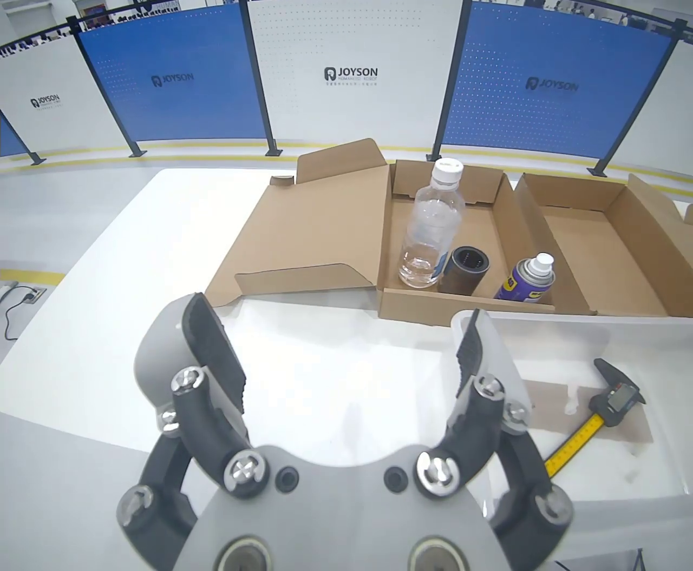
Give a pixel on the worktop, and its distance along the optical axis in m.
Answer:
[135,259], 0.458 m

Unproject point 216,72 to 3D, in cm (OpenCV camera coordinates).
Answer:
(-100.1, -180.9, 197.4)

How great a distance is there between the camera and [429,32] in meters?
1.638

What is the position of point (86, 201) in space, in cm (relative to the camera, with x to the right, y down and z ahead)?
(-222.0, -82.6, 211.5)

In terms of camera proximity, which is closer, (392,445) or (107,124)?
(392,445)

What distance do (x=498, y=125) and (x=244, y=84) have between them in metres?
2.099

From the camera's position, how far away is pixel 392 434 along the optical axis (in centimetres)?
28.4

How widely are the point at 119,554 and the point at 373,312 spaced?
0.387 m

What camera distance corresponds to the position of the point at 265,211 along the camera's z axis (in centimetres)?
51.5

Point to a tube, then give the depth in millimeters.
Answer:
(468, 267), 332 millimeters

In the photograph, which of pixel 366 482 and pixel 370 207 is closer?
pixel 366 482

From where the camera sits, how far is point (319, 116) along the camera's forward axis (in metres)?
2.173

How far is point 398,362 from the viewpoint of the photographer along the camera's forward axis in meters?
0.333

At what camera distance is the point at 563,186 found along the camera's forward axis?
0.477 metres

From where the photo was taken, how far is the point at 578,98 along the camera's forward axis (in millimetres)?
1746

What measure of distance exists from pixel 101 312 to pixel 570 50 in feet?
9.293

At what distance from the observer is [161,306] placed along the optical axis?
15.60 inches

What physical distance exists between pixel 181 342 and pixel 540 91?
2.759 metres

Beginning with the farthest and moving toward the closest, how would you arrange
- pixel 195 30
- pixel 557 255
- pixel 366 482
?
pixel 195 30 > pixel 557 255 > pixel 366 482

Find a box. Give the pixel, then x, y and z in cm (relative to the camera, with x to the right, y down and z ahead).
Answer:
(422, 309), at (10.6, 1.6, 33.8)

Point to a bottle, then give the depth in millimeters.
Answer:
(431, 226), 305 millimeters
